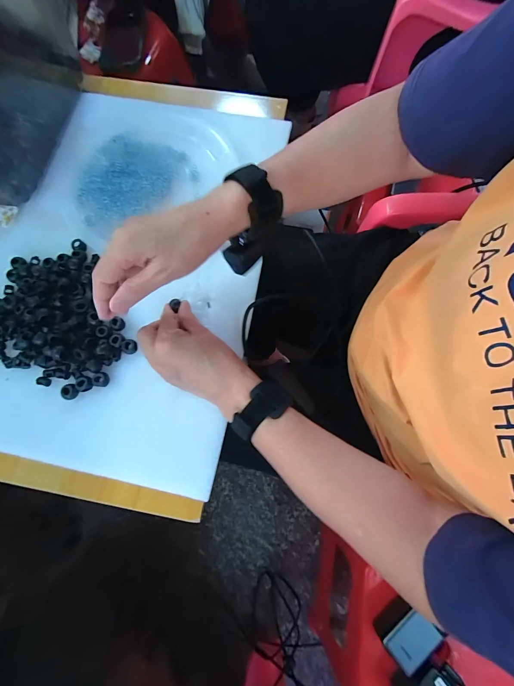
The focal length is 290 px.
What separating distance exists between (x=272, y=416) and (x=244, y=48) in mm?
1207

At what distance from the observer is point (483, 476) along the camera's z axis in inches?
8.21

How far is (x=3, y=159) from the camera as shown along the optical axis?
1.327ft

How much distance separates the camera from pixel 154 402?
1.186 ft

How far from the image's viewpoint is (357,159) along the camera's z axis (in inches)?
11.26

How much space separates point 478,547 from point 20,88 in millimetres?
730

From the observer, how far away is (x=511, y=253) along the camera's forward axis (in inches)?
7.81

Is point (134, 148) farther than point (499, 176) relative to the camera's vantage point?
Yes

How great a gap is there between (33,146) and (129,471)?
1.518ft

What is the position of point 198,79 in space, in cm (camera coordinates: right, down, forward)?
(-18.9, -85.5, 95.6)

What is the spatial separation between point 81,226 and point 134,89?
282 millimetres

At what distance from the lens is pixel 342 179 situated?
29.4 cm

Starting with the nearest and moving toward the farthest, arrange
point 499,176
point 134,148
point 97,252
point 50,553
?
point 499,176
point 97,252
point 134,148
point 50,553

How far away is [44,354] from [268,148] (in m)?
0.430

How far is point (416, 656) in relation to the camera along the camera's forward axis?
0.462 metres

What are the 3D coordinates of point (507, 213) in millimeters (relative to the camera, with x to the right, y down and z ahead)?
(191, -99, 224)

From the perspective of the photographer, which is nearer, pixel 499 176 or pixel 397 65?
pixel 499 176

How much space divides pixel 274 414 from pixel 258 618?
913mm

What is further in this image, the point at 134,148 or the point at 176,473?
the point at 134,148

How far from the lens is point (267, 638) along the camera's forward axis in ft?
2.692

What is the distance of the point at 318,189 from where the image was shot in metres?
0.292

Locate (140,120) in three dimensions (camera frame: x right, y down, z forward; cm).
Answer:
(-18.0, -34.4, 45.5)

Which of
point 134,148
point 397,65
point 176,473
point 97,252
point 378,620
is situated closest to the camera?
point 176,473
